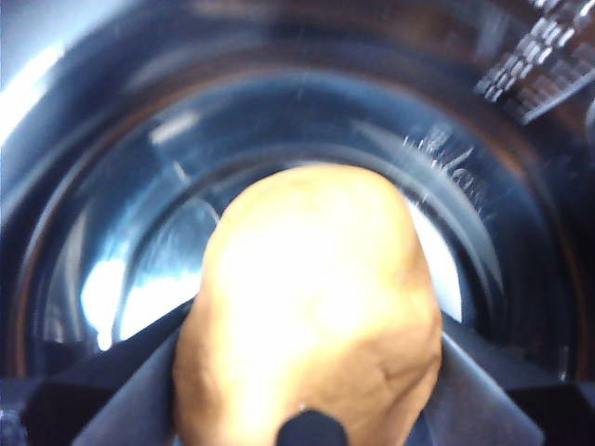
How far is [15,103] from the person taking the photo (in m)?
0.103

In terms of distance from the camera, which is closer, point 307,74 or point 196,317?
point 196,317

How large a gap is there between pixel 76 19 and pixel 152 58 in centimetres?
2.2

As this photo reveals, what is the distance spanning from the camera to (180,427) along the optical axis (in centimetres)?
8.6

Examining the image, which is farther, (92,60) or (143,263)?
(143,263)

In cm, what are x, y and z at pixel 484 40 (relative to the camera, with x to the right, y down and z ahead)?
(4.5, -4.5, 10.5)

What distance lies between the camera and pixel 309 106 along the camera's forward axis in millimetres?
147

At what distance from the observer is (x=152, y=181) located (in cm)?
15.0

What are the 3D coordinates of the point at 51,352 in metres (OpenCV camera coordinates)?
(-0.085, 0.044, 0.141)

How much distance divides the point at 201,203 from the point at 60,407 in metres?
0.100

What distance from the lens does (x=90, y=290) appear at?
0.148m

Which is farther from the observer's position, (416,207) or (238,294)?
(416,207)

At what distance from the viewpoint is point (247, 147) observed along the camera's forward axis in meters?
0.157

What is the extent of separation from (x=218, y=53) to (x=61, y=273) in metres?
0.089

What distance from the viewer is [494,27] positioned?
0.101 m

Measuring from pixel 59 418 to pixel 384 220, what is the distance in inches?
2.64

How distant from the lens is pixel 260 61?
133 millimetres

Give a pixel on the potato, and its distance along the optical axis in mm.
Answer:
(311, 317), 77 mm
